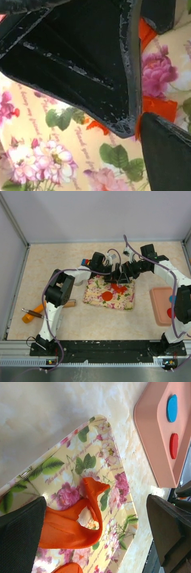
spatial distance the surface at (144, 92) to the tray at (61, 166) ... 9cm.
range to the surface at (29, 73) ... 15cm.
d(the surface at (76, 110), the surface at (67, 84)) ... 12cm.
range to the tray at (61, 166) ... 29cm.
camera range to the surface at (166, 64) ... 25cm.
true distance the surface at (16, 187) to the surface at (29, 73) ... 18cm.
the surface at (76, 110) camera depth ... 28cm.
viewer distance to the surface at (136, 28) ... 13cm.
